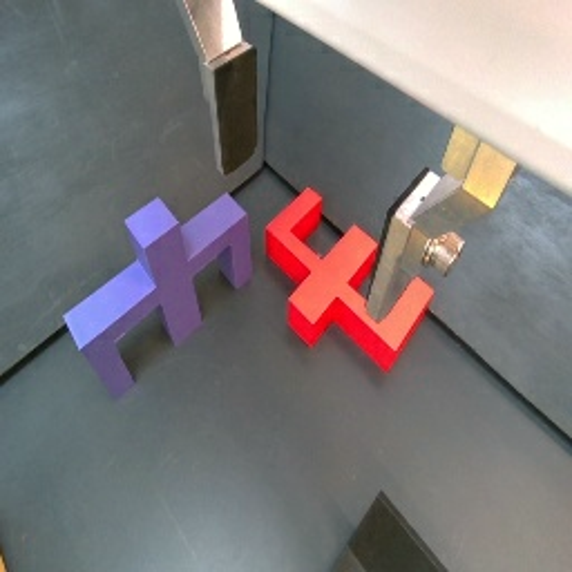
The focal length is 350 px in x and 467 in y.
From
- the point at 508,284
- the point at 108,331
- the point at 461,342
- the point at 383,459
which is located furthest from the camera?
the point at 461,342

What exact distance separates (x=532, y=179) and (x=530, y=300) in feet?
0.25

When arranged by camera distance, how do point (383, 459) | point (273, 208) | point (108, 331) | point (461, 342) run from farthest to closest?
point (273, 208) → point (461, 342) → point (383, 459) → point (108, 331)

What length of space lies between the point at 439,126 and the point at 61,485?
40.4 centimetres

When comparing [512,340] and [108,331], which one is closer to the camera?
[108,331]

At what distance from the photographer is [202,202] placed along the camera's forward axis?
39.6cm

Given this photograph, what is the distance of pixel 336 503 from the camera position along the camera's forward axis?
0.27 metres

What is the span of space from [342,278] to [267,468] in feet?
0.47

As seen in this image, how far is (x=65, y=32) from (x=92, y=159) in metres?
0.09

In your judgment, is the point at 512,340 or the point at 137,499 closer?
the point at 137,499

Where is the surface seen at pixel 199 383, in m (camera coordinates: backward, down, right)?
(-0.311, 0.063, -0.071)

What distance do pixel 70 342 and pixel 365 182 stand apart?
0.32 m

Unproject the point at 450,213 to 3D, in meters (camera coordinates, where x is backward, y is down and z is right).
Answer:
(-0.103, -0.017, 0.051)

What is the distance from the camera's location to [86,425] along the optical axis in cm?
29.2

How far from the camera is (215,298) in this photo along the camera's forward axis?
355 millimetres

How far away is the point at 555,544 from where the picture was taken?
0.833 feet

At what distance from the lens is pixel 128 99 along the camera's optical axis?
0.35m

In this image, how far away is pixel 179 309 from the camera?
0.31 m

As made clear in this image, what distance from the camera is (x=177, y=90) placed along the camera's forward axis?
1.237ft

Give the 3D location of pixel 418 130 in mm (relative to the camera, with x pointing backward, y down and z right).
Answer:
(-346, -118, 139)

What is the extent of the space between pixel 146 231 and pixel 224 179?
169 millimetres

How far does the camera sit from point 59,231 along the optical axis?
32.2cm

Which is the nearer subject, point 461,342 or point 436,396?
point 436,396
